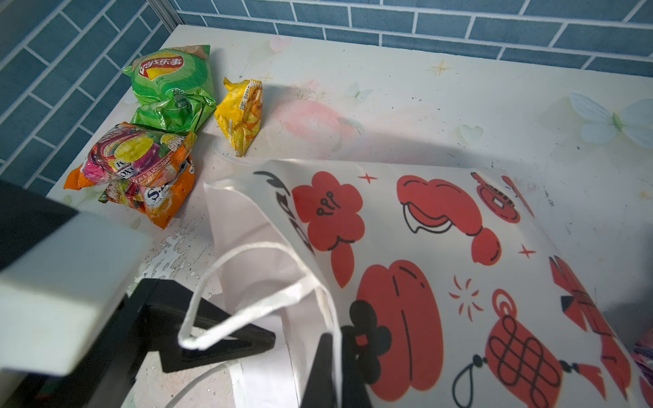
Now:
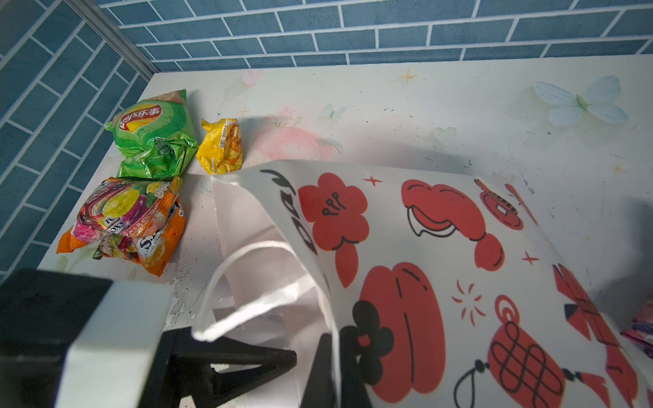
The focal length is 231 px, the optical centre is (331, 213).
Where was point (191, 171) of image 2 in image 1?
[206, 130]
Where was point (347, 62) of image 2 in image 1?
[379, 44]
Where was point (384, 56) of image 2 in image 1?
[418, 43]
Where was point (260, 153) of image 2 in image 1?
[279, 123]
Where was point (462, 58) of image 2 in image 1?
[500, 58]
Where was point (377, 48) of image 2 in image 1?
[413, 33]
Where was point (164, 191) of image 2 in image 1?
[177, 145]
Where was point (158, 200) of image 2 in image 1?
[171, 153]
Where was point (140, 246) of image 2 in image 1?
[147, 196]
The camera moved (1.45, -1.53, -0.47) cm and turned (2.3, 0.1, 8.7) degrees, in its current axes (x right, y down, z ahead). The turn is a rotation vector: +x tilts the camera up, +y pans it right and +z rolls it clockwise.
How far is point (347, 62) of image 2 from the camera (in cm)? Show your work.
In image 1: (379, 44)
Lens distortion: small, but non-square pixels can throw off triangulation
Depth: about 47.6 cm
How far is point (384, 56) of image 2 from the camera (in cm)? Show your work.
In image 1: (418, 43)
Lens distortion: small, but non-square pixels can throw off triangulation
Depth: about 44.8 cm
